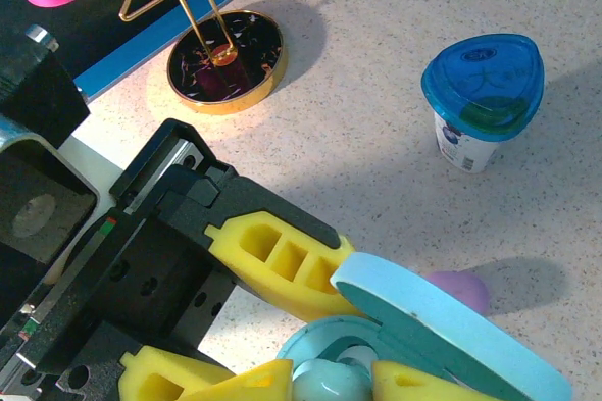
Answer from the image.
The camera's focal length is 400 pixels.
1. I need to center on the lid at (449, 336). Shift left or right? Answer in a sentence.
To reach the lid at (449, 336), the hand has to go right.
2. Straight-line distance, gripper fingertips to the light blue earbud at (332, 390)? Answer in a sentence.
The distance from the fingertips to the light blue earbud at (332, 390) is 0.3 cm.
